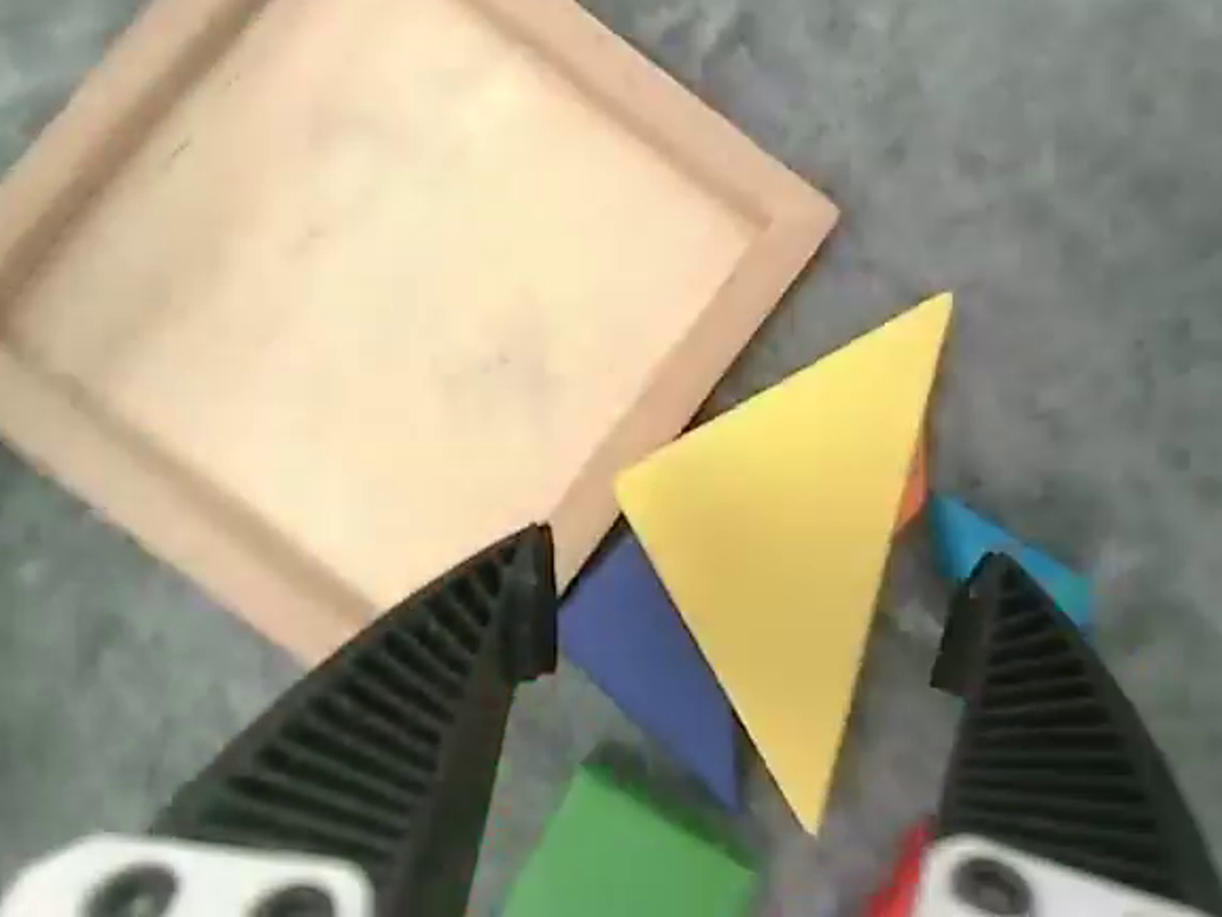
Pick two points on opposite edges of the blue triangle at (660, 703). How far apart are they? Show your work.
True span ~ 4.4 cm
Edges: (585, 570), (708, 788)
Span in pixels = sqrt((708 - 585)**2 + (788 - 570)**2) = 250 px
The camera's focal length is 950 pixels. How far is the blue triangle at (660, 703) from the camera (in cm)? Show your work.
Depth = focal length * true span / span in pixels = 950 * 4.4 / 250 = 16.7 cm
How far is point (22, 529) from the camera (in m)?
0.173
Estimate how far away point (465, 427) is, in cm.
17.6
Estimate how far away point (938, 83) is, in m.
0.190
